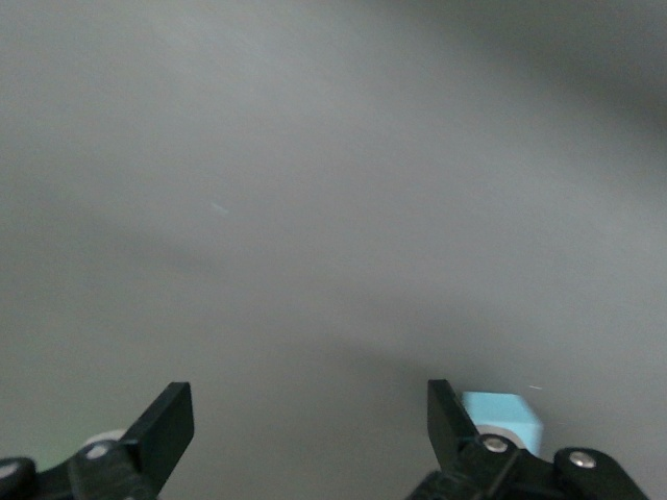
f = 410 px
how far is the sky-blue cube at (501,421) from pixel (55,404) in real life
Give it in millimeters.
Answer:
about 536 mm
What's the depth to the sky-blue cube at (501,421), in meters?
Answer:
about 0.427 m
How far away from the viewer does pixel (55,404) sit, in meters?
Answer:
about 0.505 m
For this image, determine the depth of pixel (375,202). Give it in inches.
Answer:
about 17.1 in
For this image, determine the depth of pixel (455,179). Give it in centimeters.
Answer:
about 42.5 cm
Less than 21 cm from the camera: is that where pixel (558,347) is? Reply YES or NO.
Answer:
NO
